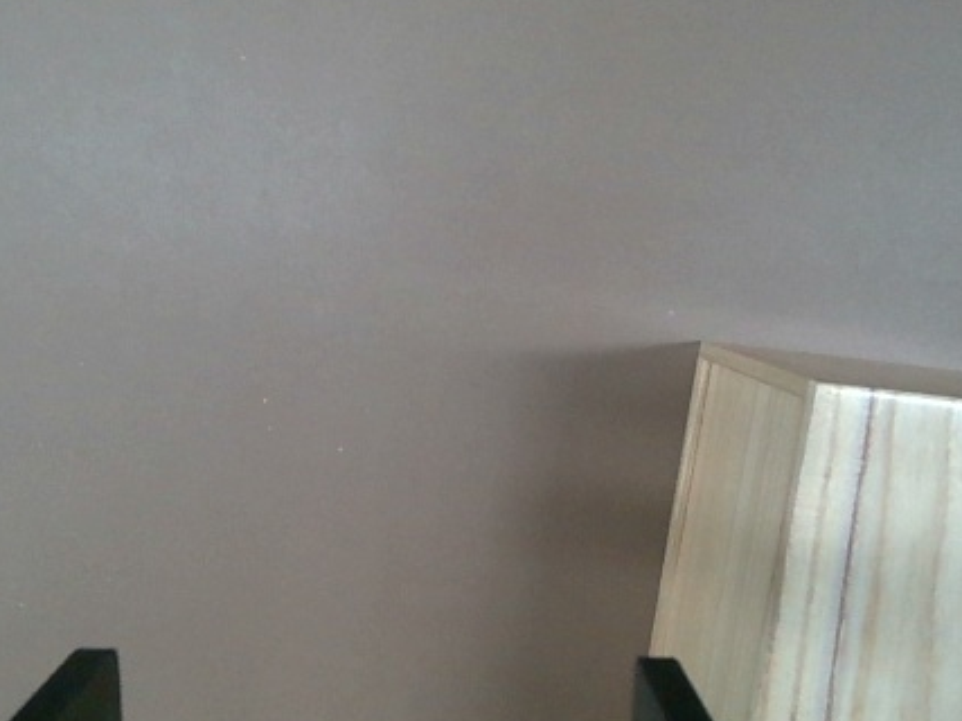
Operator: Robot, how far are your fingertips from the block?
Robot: 363 millimeters
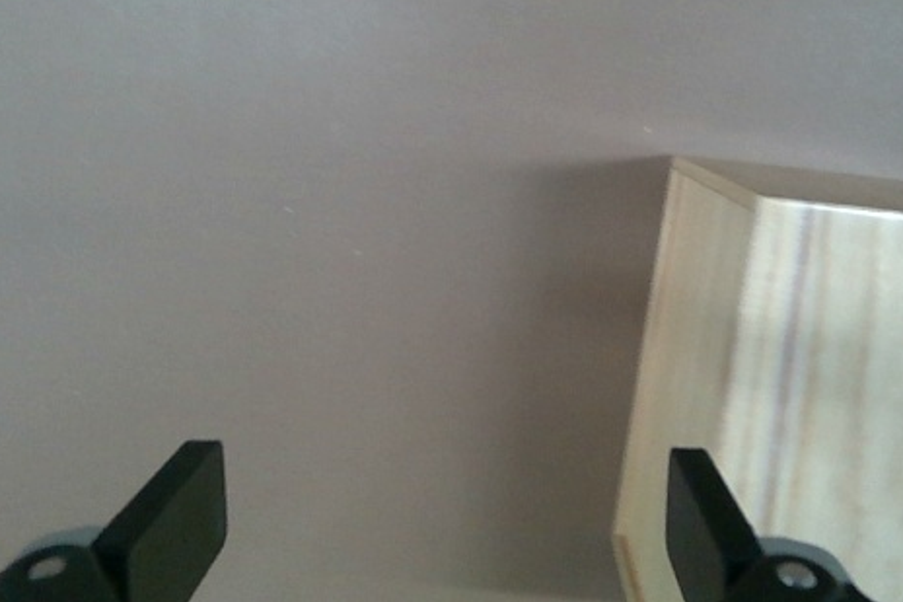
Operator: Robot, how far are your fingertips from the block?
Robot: 342 millimeters
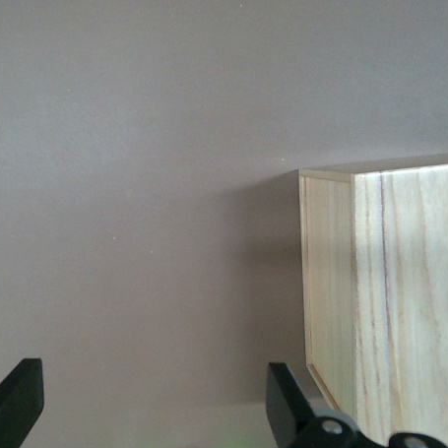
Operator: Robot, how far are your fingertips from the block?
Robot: 352 millimeters
